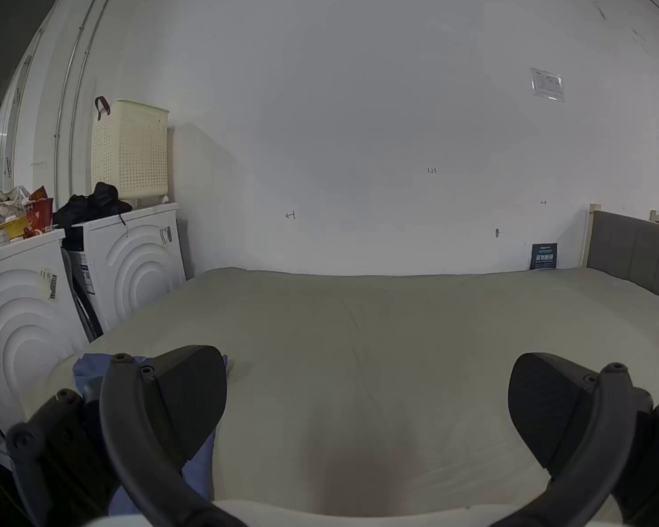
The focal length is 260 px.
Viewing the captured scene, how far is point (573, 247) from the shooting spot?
0.948 metres

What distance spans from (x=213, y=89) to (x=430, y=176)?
46.88 inches

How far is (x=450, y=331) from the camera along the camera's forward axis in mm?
635

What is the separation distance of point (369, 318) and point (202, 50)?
1.594m

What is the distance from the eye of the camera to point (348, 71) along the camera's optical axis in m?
0.919

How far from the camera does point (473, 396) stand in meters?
0.406

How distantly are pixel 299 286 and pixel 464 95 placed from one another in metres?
1.118

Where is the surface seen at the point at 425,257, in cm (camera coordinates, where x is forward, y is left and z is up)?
(111.5, -43.9, 2.2)

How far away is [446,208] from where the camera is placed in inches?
40.67

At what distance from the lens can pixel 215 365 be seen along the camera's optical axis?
91mm

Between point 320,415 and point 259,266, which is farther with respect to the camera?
point 259,266

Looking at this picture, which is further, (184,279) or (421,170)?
(184,279)

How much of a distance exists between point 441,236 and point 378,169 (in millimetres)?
417

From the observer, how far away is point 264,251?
4.095ft

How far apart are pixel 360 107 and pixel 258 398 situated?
3.633ft

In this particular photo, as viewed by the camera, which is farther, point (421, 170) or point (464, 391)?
point (421, 170)

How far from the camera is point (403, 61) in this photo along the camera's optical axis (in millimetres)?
858

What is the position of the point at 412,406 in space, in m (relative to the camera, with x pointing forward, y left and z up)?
(0.419, -0.144, -0.275)

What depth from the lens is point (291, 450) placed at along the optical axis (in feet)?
1.157

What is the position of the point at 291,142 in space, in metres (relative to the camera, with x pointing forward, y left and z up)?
(1.068, 0.188, 0.541)

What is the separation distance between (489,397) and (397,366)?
21.4cm
